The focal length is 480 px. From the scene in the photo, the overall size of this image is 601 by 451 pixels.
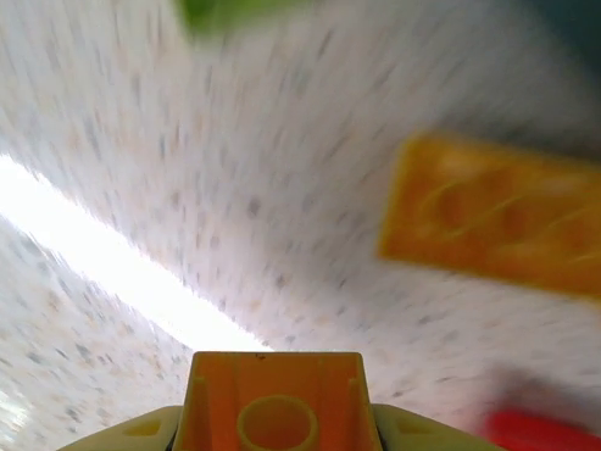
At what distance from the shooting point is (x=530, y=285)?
0.123 m

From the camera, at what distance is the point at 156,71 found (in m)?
0.129

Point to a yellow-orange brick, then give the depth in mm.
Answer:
(277, 441), 76 mm

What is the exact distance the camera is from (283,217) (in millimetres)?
139

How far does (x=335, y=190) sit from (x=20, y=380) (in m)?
0.123

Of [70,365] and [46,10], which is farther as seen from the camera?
[70,365]

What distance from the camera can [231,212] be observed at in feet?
0.455

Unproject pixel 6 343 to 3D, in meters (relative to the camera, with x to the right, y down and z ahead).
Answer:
(-0.097, 0.039, 0.149)

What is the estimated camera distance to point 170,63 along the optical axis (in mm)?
129

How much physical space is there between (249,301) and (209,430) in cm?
6.8

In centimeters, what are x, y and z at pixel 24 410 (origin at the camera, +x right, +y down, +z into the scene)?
(-9.6, 6.4, 15.6)

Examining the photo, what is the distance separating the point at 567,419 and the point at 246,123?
13.9 centimetres

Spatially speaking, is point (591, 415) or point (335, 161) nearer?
point (335, 161)

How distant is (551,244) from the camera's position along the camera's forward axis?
12.0cm

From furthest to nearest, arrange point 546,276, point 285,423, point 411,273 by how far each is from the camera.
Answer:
1. point 411,273
2. point 546,276
3. point 285,423

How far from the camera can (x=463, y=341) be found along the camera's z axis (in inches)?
5.87

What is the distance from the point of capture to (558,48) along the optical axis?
12.8 centimetres

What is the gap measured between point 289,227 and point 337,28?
0.054m
